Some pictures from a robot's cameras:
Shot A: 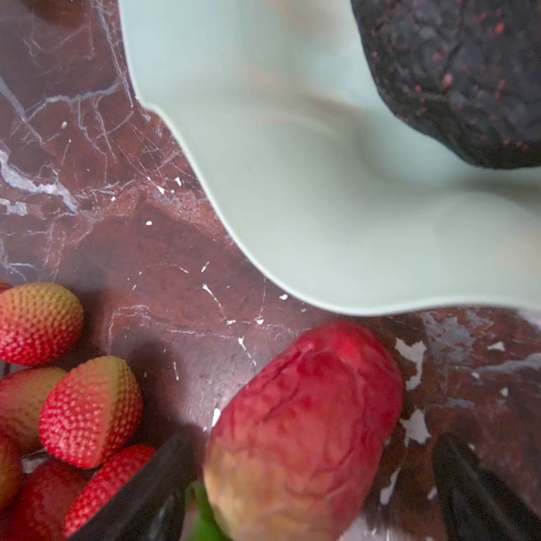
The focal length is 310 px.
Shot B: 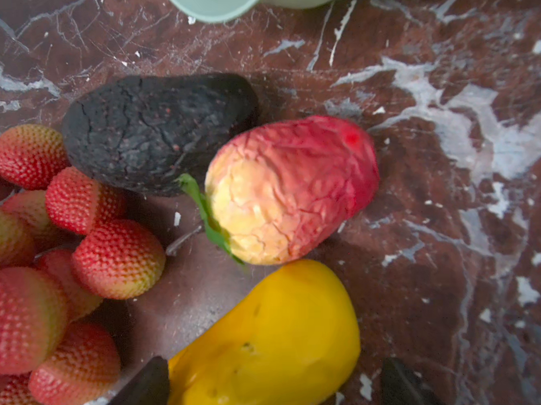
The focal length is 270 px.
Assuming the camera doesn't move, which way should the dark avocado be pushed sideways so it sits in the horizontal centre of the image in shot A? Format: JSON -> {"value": "left"}
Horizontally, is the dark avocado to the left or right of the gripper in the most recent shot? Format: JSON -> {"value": "left"}
